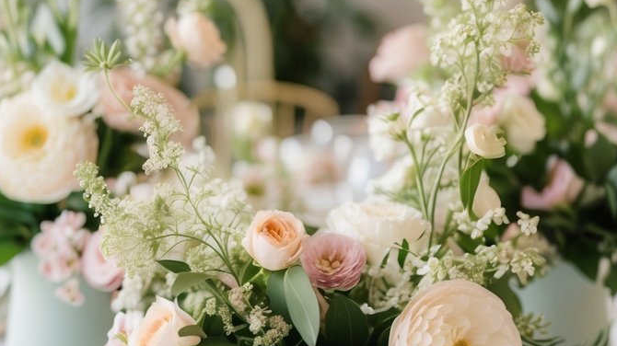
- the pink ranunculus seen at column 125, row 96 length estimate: 0.08 meters
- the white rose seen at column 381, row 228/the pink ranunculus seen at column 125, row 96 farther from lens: the pink ranunculus
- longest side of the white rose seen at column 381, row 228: 0.07 meters
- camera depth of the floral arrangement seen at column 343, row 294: 1.24 meters
